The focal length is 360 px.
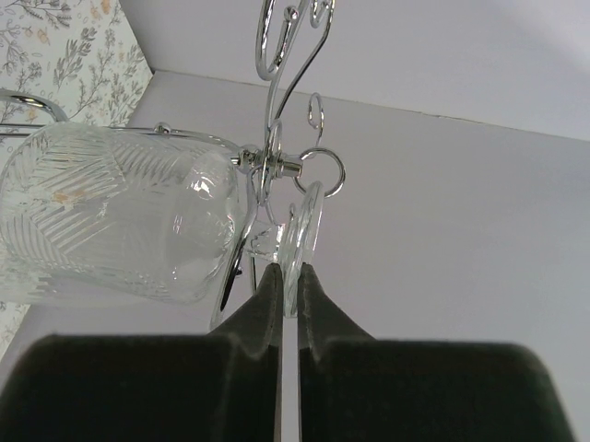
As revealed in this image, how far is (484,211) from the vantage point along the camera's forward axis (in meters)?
0.561

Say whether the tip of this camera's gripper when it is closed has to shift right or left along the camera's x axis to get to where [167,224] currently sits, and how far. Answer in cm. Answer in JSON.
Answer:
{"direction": "left", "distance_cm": 4.8}

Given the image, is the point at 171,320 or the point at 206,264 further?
the point at 171,320

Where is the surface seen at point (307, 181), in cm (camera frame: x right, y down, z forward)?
(1.9, -6.9, 57.8)

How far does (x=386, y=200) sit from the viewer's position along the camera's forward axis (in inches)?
22.30

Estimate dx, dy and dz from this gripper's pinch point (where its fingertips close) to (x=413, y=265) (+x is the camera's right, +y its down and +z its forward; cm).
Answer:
(17.4, 4.0, 37.9)

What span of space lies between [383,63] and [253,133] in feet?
0.770

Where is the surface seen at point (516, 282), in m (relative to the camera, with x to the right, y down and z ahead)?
(0.321, 0.083, 0.521)

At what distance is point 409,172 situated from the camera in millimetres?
585

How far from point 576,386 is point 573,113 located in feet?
1.337

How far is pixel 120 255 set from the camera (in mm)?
140

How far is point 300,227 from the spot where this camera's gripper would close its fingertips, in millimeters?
21

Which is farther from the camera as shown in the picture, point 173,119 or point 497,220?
point 173,119

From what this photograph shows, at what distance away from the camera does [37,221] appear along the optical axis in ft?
0.444

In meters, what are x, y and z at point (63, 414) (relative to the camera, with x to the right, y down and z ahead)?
(-0.019, 0.016, 0.030)

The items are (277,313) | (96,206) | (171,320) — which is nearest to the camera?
(277,313)

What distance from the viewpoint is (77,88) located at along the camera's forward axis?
0.480 m

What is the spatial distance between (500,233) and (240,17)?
0.513m

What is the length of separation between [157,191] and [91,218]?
2.6 centimetres

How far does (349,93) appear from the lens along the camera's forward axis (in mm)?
623

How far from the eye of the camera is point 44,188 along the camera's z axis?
134 millimetres

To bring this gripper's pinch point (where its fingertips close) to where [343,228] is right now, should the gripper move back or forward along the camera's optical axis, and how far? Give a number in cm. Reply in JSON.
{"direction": "forward", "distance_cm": 39.9}

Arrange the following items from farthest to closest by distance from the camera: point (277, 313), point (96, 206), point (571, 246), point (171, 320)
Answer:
point (571, 246) > point (171, 320) > point (96, 206) > point (277, 313)

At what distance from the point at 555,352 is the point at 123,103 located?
73.8cm

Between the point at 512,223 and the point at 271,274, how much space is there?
0.549m

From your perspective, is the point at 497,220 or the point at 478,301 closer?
the point at 478,301

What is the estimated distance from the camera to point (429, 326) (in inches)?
19.56
